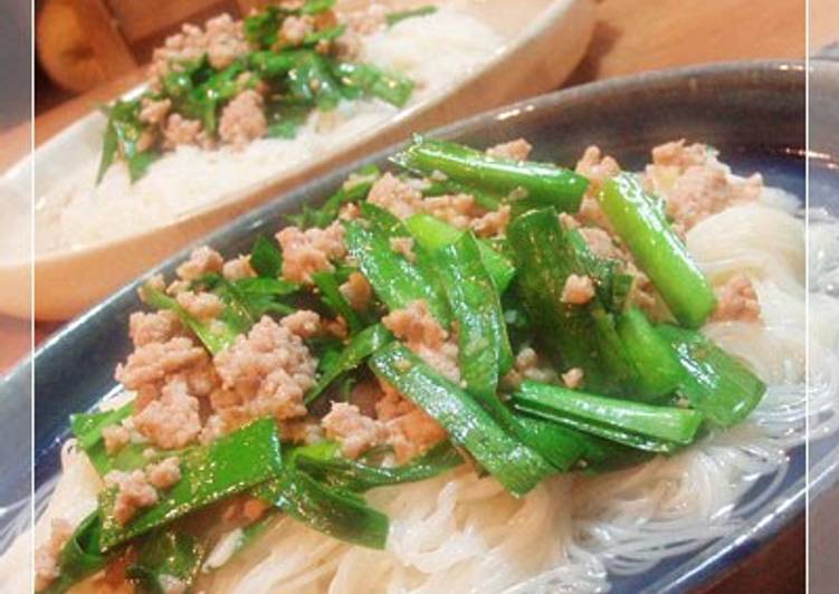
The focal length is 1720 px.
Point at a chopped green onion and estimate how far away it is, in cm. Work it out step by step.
Position in the image: (496, 173)
Endpoints: (393, 155), (583, 193)
Size in pixels = √((583 − 393)² + (193 − 155)²) = 194 px
Actual size ≈ 4.3 cm
Distance from the camera = focal length × actual size ÷ size in pixels = 1720 × 4.3 ÷ 194 = 38.1 cm
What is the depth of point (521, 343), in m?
0.35
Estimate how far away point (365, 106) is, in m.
0.55
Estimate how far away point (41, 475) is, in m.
0.41
